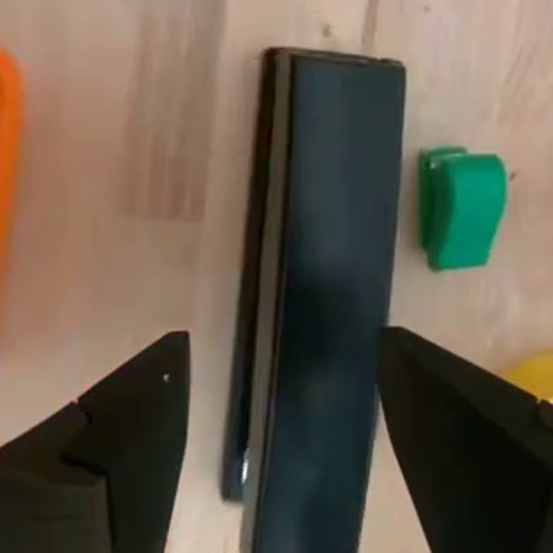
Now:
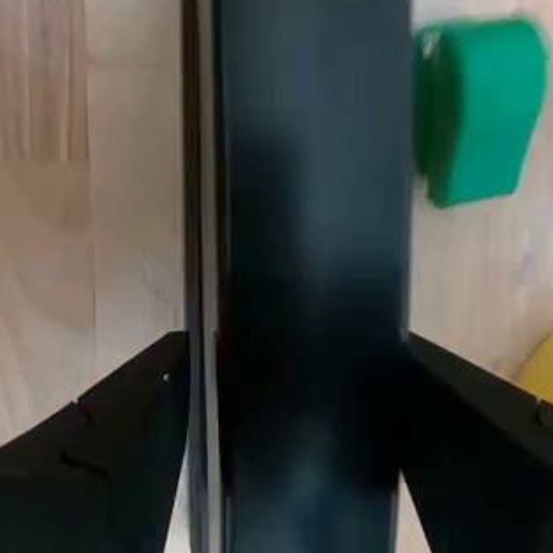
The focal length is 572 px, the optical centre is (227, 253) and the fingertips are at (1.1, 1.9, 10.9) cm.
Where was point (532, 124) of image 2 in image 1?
[498, 219]
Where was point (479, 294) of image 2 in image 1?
[460, 332]
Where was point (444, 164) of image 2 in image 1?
[438, 242]
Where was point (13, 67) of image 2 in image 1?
[161, 153]
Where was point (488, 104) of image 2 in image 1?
[468, 208]
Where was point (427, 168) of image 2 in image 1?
[426, 244]
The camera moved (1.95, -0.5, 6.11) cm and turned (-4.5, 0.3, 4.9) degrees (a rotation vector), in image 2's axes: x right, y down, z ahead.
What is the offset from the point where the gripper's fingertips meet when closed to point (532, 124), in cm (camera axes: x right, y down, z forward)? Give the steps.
In image 1: (498, 219)
Lens distortion: small
With the camera's turn undone = (498, 219) rotated by (4.5, -0.3, -4.9) degrees = (491, 151)
Shift in x = 491 - 532 = -41 px
Pixels from centre = 491 - 227 = 264 px
Depth = (focal length * move right - pixels from centre * move ahead) / shift = (572 * 1.95 - 264 * 6.11) / (-41) = (1115.4 - 1613.04) / (-41) = -497.64 / (-41) = 12.1 cm
Right of the camera = (x - centre x) * depth / focal length = (532 - 227) * 12.1 / 572 = 6.5 cm
Down from the camera = (y - centre y) * depth / focal length = (124 - 253) * 12.1 / 572 = -2.7 cm
From the fingertips = (right, down, depth) - fingertips = (6.5, -2.7, 12.1) - (1.1, 1.9, 10.9) = (5.4, -4.6, 1.2) cm
If I closed now, would that point be between the fingertips? no
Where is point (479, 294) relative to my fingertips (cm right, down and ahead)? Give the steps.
In image 1: (460, 332)
Lens distortion: small
With the camera's turn undone = (460, 332) rotated by (4.5, -0.3, -4.9) degrees = (459, 267)
Shift in y = 267 - 294 = -27 px
Pixels from centre = 267 - 253 = 14 px
Depth = (focal length * move down - pixels from centre * move ahead) / shift = (572 * (-0.5) - 14 * 6.11) / (-27) = (-286 - 85.54) / (-27) = -371.54 / (-27) = 13.8 cm
Right of the camera = (x - centre x) * depth / focal length = (479 - 227) * 13.8 / 572 = 6.1 cm
Down from the camera = (y - centre y) * depth / focal length = (294 - 253) * 13.8 / 572 = 1.0 cm
From the fingertips = (right, down, depth) - fingertips = (6.1, 1.0, 13.8) - (1.1, 1.9, 10.9) = (5.0, -0.9, 2.9) cm
If I closed now, would that point be between the fingertips? no
